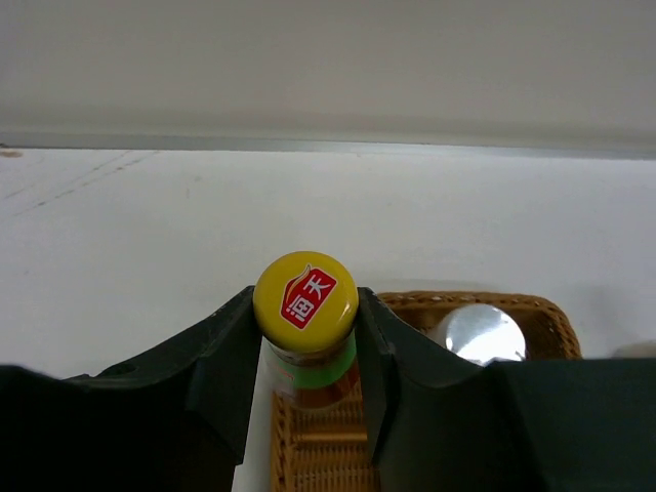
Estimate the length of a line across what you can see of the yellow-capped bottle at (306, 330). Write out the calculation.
Actual size ~ 2.7 cm
Edges: (261, 330), (352, 330)
Apparent size = 352 - 261 = 91 px
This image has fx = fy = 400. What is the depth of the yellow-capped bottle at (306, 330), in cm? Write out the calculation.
Distance = focal length * actual size / apparent size = 400 * 2.7 / 91 = 11.9 cm
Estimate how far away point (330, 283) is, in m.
0.125
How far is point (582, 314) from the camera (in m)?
0.461
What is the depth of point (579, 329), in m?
0.454
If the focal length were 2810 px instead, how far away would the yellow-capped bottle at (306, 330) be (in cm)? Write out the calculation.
Distance = focal length * actual size / apparent size = 2810 * 2.7 / 91 = 83.4 cm
